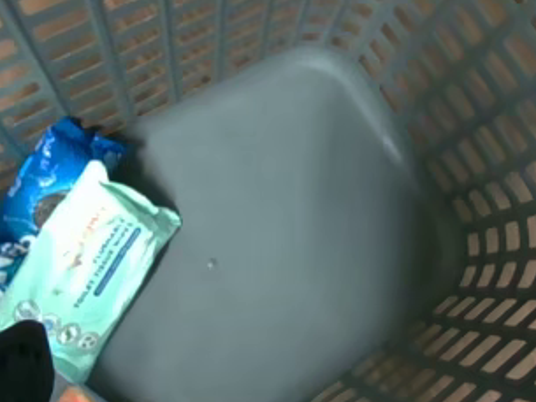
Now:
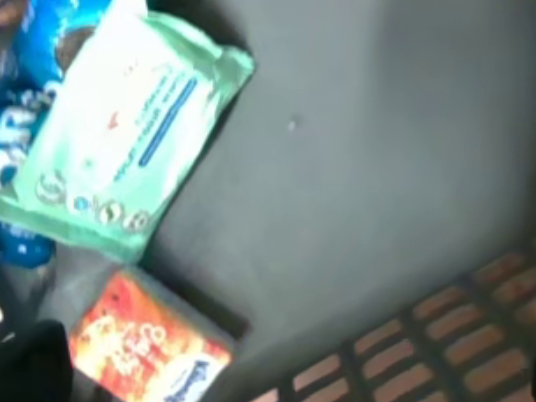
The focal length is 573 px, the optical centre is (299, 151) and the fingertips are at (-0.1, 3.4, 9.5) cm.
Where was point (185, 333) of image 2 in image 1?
out of view
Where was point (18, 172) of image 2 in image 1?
out of view
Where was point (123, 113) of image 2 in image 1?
[85, 254]
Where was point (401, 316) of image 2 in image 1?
out of view
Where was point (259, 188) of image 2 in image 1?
[184, 314]
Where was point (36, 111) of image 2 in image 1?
[13, 257]
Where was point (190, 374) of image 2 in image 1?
out of view
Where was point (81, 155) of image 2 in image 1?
[51, 286]
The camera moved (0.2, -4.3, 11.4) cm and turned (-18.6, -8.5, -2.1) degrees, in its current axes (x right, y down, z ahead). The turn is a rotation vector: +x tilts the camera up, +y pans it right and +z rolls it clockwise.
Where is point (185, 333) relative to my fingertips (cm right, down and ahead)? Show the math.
Match in image 1: out of view, so can't triangulate
Depth by eye ≈ 29.3 cm
Right of the camera = (x − centre x) × depth ÷ focal length = (185 − 299) × 29.3 ÷ 573 = -5.8 cm
Down from the camera = (y − centre y) × depth ÷ focal length = (333 − 151) × 29.3 ÷ 573 = 9.3 cm
Offset = (right, down, depth) − fingertips = (-5.8, 9.3, 29.3) − (-0.1, 3.4, 9.5) = (-5.7, 5.9, 19.8) cm
If I closed now, would that point be between the fingertips? no
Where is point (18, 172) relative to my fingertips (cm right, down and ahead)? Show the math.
Match in image 1: out of view, so can't triangulate
Depth by eye ≈ 27.7 cm
Right of the camera = (x − centre x) × depth ÷ focal length = (18 − 299) × 27.7 ÷ 573 = -13.6 cm
Down from the camera = (y − centre y) × depth ÷ focal length = (172 − 151) × 27.7 ÷ 573 = 1.0 cm
Offset = (right, down, depth) − fingertips = (-13.6, 1.0, 27.7) − (-0.1, 3.4, 9.5) = (-13.5, -2.4, 18.2) cm
If I closed now, would that point be between the fingertips? no
